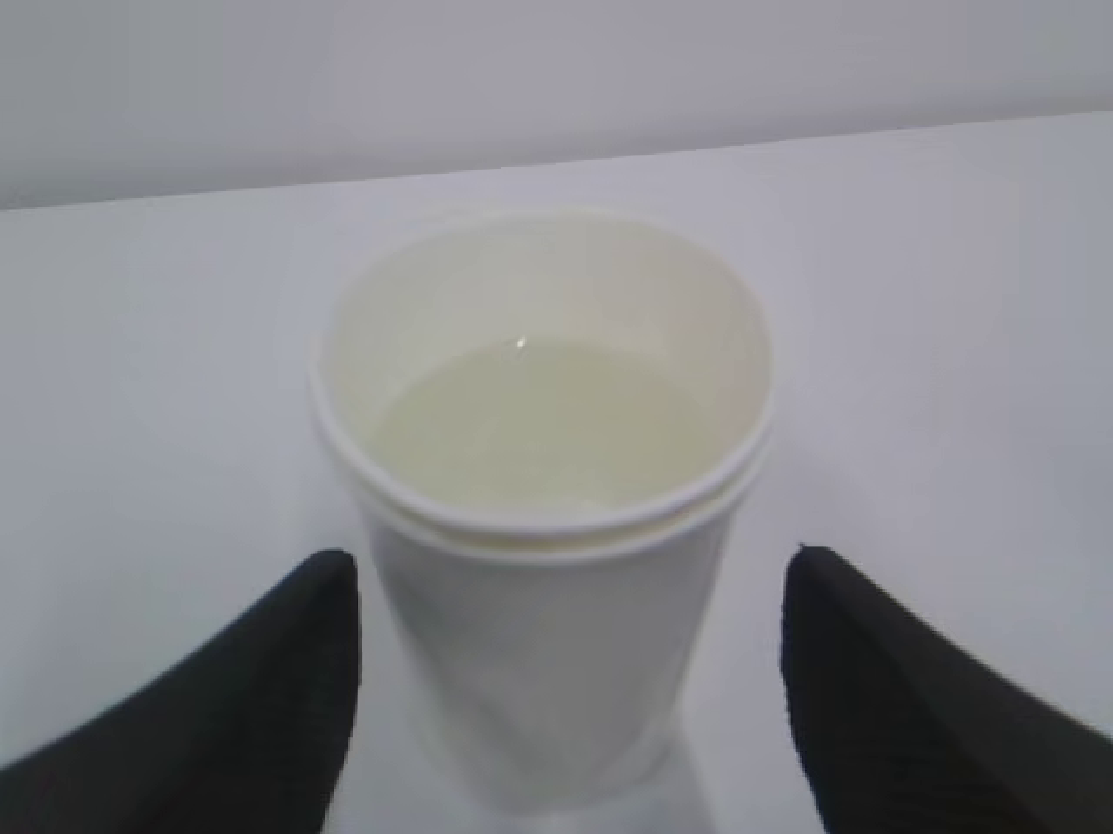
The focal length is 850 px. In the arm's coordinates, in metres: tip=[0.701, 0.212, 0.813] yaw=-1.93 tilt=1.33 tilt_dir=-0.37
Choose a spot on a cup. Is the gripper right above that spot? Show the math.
Cup: at (546, 680)
Spot straight below the gripper: (559, 804)
Gap right in the picture ≈ -0.003 m
Gap up in the picture ≈ 0.025 m
Picture right, in the arm's axes = (cos(yaw), sin(yaw)) = (cos(-1.93), sin(-1.93)) = (-0.352, -0.936)
Picture up, in the arm's axes = (-sin(yaw), cos(yaw)) = (0.936, -0.352)
Move = gap right × picture right + gap up × picture up = -0.003 × (-0.352, -0.936) + 0.025 × (0.936, -0.352) = (0.024, -0.006) m
Target = tip + move = (0.701, 0.212) + (0.024, -0.006) = (0.725, 0.206) m
Distance to move = √(0.024² + (-0.006)²) = 0.025 m
Lined up (within 0.02 m)? 0.025 ≥ 0.02, so no
